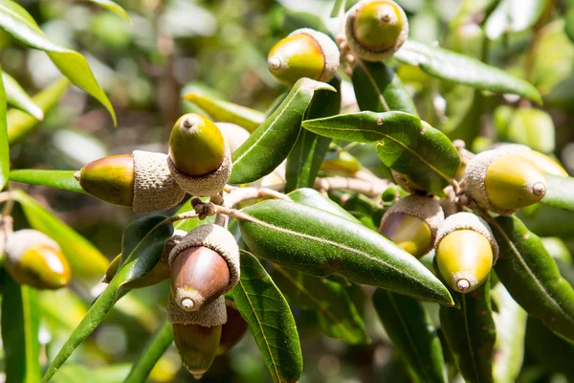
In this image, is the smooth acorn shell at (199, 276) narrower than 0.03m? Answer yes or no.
yes
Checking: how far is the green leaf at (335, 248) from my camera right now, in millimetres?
approximately 235mm
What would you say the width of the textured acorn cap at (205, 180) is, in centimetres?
approximately 1.3cm
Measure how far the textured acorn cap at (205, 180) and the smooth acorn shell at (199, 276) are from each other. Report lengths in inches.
approximately 0.9in
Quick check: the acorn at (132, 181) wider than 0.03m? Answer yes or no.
no
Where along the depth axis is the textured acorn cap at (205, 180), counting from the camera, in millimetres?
approximately 231mm
